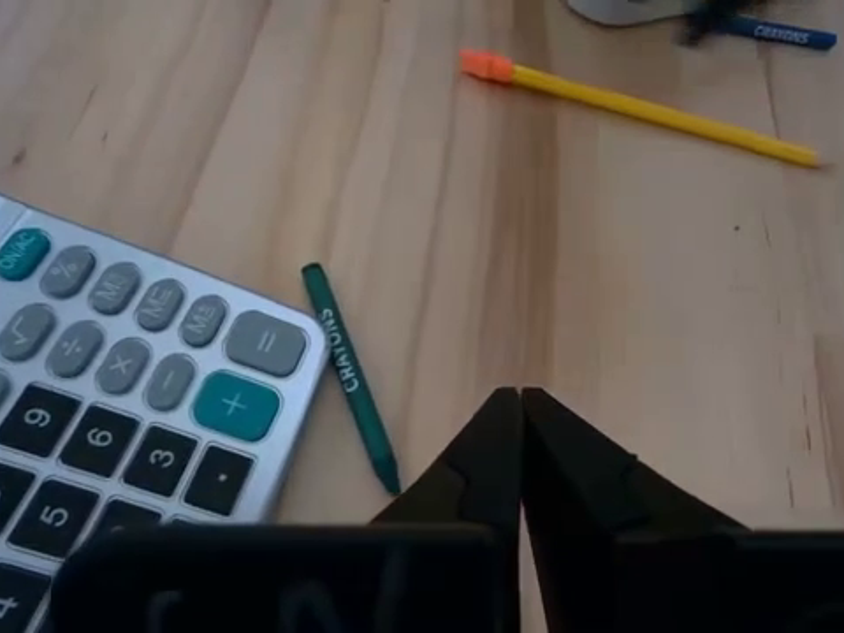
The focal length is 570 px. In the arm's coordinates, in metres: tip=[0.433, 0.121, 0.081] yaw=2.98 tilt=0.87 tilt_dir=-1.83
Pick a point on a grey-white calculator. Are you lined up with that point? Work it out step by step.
Grey-white calculator: pixel (78, 405)
Where the gripper would land, going straight down: (479, 511)
Offset right in the picture ≈ -0.119 m
Offset up in the picture ≈ 0.021 m
Picture right, in the arm's axes = (cos(yaw), sin(yaw)) = (cos(2.98), sin(2.98)) = (-0.987, 0.161)
Picture up, in the arm's axes = (-sin(yaw), cos(yaw)) = (-0.161, -0.987)
Move = offset right × picture right + offset up × picture up = -0.119 × (-0.987, 0.161) + 0.021 × (-0.161, -0.987) = (0.114, -0.040) m
New position = tip + move = (0.433, 0.121) + (0.114, -0.040) = (0.547, 0.081) m
Distance to move = √(0.114² + (-0.040)²) = 0.121 m
Lined up (within 0.02 m)? 0.121 ≥ 0.02, so no
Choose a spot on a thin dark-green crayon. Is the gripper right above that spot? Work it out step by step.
Thin dark-green crayon: pixel (350, 373)
Where the gripper would land, going straight down: (479, 511)
Offset right in the picture ≈ -0.045 m
Offset up in the picture ≈ 0.042 m
Picture right, in the arm's axes = (cos(yaw), sin(yaw)) = (cos(2.98), sin(2.98)) = (-0.987, 0.161)
Picture up, in the arm's axes = (-sin(yaw), cos(yaw)) = (-0.161, -0.987)
Move = offset right × picture right + offset up × picture up = -0.045 × (-0.987, 0.161) + 0.042 × (-0.161, -0.987) = (0.038, -0.049) m
New position = tip + move = (0.433, 0.121) + (0.038, -0.049) = (0.471, 0.072) m
Distance to move = √(0.038² + (-0.049)²) = 0.062 m
Lined up (within 0.02 m)? 0.062 ≥ 0.02, so no
